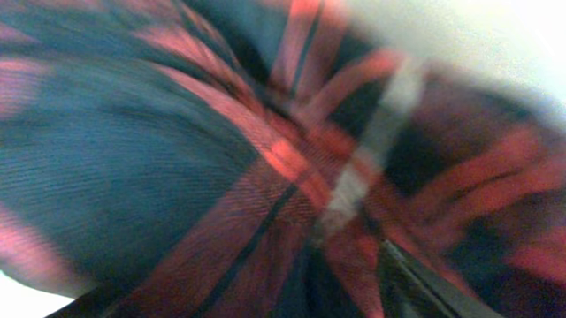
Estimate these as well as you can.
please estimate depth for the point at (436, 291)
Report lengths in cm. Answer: 6.2 centimeters.
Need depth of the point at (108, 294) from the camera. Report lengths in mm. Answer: 60 millimeters.
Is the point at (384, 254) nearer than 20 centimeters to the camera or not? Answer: Yes.
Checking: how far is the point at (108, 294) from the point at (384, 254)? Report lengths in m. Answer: 0.075 meters.
